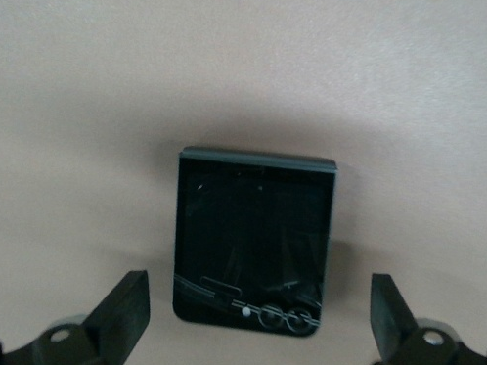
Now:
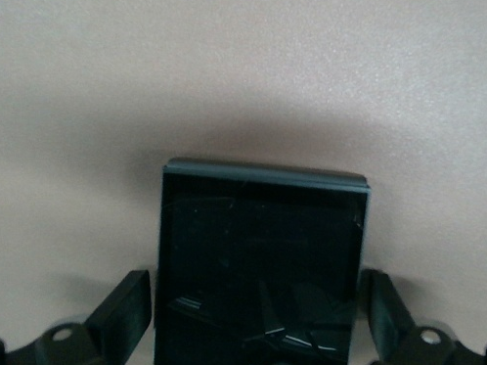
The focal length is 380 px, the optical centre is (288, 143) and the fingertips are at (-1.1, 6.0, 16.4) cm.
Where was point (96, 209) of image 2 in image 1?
[124, 188]
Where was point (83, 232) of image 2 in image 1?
[114, 206]
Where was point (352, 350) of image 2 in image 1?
[326, 300]
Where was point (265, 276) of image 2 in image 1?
[255, 238]
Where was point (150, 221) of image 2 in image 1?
[168, 197]
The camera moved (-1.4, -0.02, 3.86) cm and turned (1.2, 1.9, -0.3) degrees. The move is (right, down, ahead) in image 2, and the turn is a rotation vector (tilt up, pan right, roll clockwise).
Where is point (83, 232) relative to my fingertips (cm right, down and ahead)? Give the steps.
In image 1: (114, 206)
Lens distortion: small
Without the rotation = (114, 206) rotated by (-1.2, -1.9, 0.3) degrees = (97, 214)
Parallax in y = 214 − 232 = -18 px
Pixels from centre = 214 − 143 = 71 px
Depth = (focal length × move down − pixels from centre × move ahead) ÷ parallax = (380 × (-0.02) − 71 × 3.86) ÷ (-18) = (-7.6 − 274.06) ÷ (-18) = -281.66 ÷ (-18) = 15.6 cm
Right of the camera = (x − centre x) × depth ÷ focal length = (83 − 288) × 15.6 ÷ 380 = -8.4 cm
Down from the camera = (y − centre y) × depth ÷ focal length = (232 − 143) × 15.6 ÷ 380 = 3.7 cm
Offset = (right, down, depth) − fingertips = (-8.4, 3.7, 15.6) − (-1.1, 6.0, 16.4) = (-7.3, -2.3, -0.8) cm
Between the fingers? no
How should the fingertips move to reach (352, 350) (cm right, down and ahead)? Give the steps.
In image 1: (326, 300)
Lens distortion: small
Without the rotation = (326, 300) rotated by (-1.2, -1.9, 0.3) degrees = (313, 309)
Parallax in y = 309 − 350 = -41 px
Pixels from centre = 309 − 143 = 166 px
Depth = (focal length × move down − pixels from centre × move ahead) ÷ parallax = (380 × (-0.02) − 166 × 3.86) ÷ (-41) = (-7.6 − 640.76) ÷ (-41) = -648.36 ÷ (-41) = 15.8 cm
Right of the camera = (x − centre x) × depth ÷ focal length = (352 − 288) × 15.8 ÷ 380 = 2.7 cm
Down from the camera = (y − centre y) × depth ÷ focal length = (350 − 143) × 15.8 ÷ 380 = 8.6 cm
Offset = (right, down, depth) − fingertips = (2.7, 8.6, 15.8) − (-1.1, 6.0, 16.4) = (3.8, 2.6, -0.6) cm
Between the fingers? no
